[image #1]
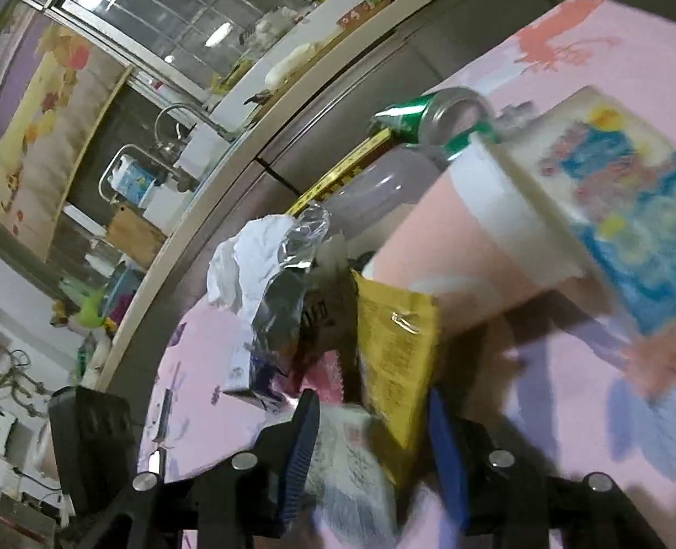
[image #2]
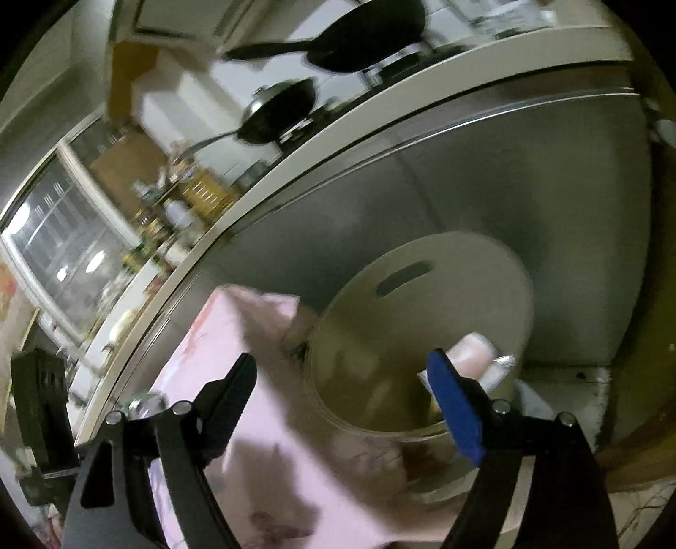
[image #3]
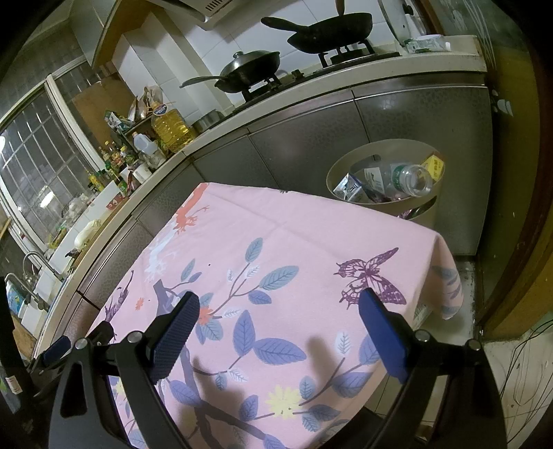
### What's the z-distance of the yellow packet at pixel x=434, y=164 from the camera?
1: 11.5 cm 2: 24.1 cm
2

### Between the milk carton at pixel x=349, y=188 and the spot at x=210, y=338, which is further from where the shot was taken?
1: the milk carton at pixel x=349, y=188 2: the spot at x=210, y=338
1

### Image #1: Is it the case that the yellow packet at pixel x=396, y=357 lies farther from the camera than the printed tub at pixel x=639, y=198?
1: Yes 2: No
1

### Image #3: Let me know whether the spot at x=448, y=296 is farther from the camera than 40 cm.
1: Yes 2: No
2

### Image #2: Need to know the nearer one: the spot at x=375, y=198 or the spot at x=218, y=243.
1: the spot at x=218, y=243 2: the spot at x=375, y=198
2

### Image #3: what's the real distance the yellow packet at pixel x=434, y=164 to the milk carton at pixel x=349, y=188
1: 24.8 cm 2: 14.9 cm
2

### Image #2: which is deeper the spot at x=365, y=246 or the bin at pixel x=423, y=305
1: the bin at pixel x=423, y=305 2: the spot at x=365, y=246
2

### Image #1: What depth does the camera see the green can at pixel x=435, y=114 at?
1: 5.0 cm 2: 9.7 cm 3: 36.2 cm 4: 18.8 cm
4

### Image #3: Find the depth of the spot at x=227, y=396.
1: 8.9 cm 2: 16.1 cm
2

